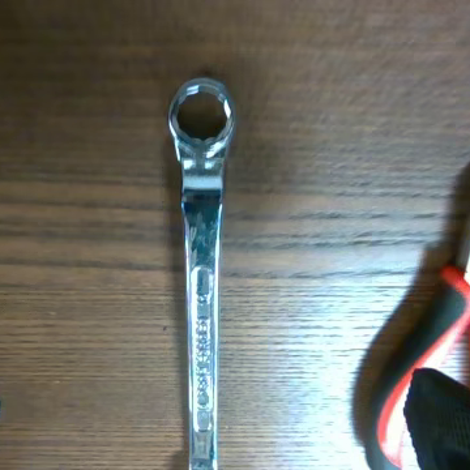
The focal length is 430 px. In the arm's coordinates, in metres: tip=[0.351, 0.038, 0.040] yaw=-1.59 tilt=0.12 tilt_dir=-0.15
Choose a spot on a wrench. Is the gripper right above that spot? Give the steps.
Wrench: pixel (200, 154)
Where the gripper would land: (199, 309)
Gap right in the image ~ 0.000 m
Gap up in the image ~ 0.047 m
Image right, in the arm's axes = (cos(yaw), sin(yaw)) = (cos(-1.59), sin(-1.59)) = (-0.019, -1.000)
Image up, in the arm's axes = (-sin(yaw), cos(yaw)) = (1.000, -0.019)
Move = gap right * image right + gap up * image up = 0.000 * (-0.019, -1.000) + 0.047 * (1.000, -0.019) = (0.047, -0.001) m
New position = tip + move = (0.351, 0.038) + (0.047, -0.001) = (0.398, 0.037) m
Length of the move = sqrt(0.047**2 + (-0.001)**2) = 0.047 m
Lined up (within 0.02 m)? 0.047 >= 0.02, so no
